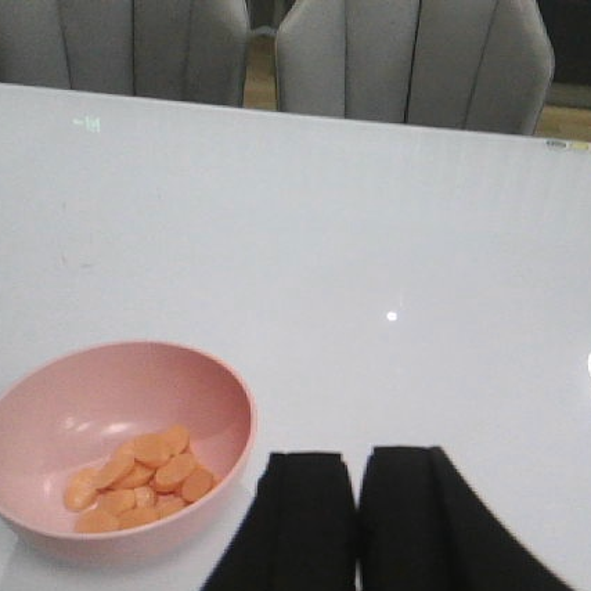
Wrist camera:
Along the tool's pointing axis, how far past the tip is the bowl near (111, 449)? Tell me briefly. Around 9.2 inches forward.
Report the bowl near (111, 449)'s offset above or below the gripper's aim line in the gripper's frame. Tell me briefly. Go 5.2 inches down.
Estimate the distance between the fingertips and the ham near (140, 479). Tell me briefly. 10.9 inches, roughly.
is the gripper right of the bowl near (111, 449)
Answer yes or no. Yes
